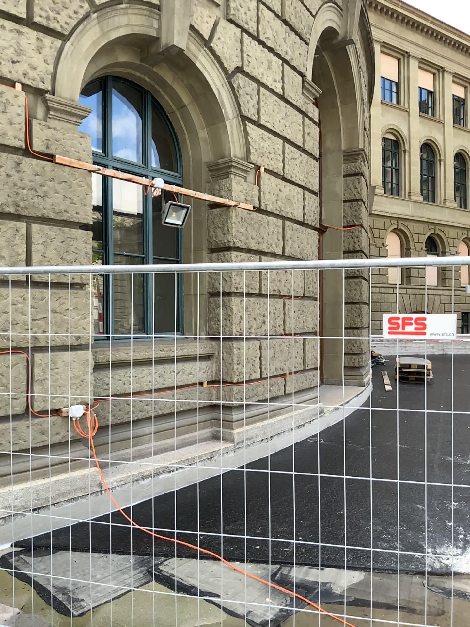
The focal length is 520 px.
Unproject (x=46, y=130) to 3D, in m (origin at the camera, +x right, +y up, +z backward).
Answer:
(-1.51, 1.45, -4.14)

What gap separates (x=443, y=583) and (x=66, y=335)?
3.13 m

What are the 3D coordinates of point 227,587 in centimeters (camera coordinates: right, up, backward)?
(-5, -171, -323)

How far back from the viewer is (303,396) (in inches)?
91.0

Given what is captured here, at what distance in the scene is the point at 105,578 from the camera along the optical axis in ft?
11.0

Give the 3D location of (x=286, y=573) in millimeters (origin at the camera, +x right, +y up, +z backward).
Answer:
(316, -1635, -3262)

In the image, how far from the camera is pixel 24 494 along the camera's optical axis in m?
3.94

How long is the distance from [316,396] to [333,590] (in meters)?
1.63

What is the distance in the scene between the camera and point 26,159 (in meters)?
3.99

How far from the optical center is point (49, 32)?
4.20 metres

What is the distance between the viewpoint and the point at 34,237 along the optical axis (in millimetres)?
4051

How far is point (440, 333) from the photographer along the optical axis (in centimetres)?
209

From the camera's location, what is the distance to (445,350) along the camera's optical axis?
6.77 ft

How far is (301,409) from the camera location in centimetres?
225

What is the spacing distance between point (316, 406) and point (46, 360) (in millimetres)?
2569
